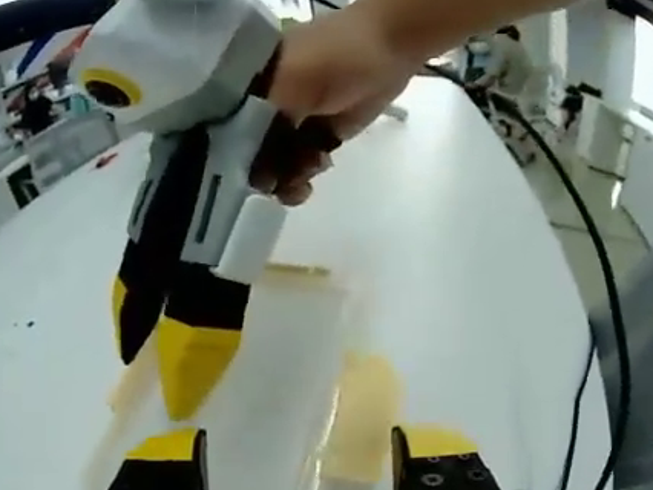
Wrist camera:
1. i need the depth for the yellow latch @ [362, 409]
191 millimetres
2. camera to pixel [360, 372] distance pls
214 millimetres
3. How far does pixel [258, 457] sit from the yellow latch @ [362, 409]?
74 millimetres
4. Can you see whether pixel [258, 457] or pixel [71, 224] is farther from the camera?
pixel [71, 224]
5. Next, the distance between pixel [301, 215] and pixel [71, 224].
437 millimetres
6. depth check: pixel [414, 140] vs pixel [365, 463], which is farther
pixel [414, 140]
